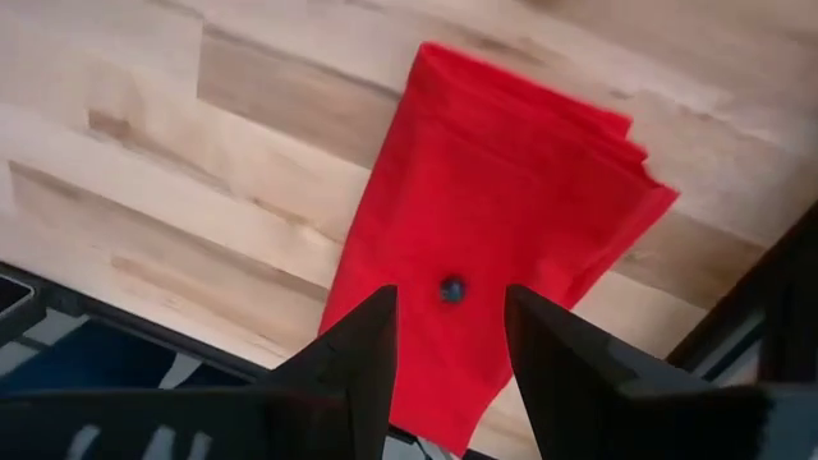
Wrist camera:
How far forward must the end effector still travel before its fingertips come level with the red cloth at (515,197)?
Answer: about 10.0cm
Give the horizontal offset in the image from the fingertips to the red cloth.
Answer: 3.7cm right
